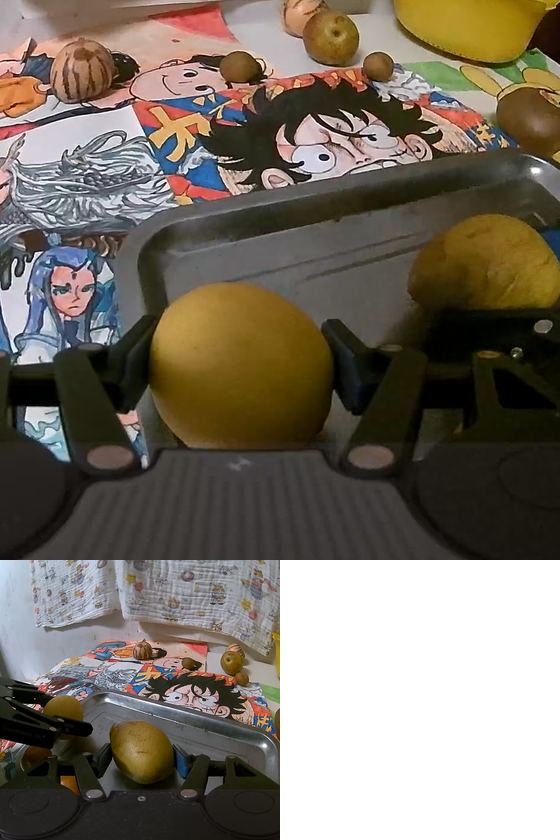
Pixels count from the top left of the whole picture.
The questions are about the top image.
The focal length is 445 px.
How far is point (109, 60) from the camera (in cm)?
32.5
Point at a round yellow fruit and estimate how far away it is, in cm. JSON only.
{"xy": [240, 362], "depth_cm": 11.1}
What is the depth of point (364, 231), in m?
0.23
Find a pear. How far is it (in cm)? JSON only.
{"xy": [486, 263], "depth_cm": 15.2}
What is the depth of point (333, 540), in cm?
4.2
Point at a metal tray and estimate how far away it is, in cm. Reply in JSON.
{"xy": [297, 219], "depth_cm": 23.6}
